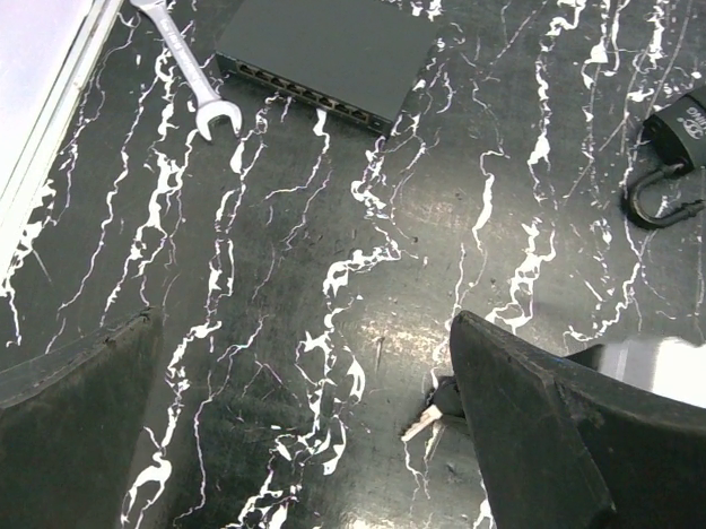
Is the right half of the image free of the silver wrench at x=216, y=107?
Yes.
If the photo were rotated 360 degrees, which side would the silver wrench at x=216, y=107 end up on, left or right?
Left.
Which horizontal direction in the camera image points from the black padlock at x=695, y=130 toward the key at x=445, y=405: right or left?
Left.
Say the black padlock at x=695, y=130 is blown rightward. Does it drift toward the middle or the edge of the image?
The edge.
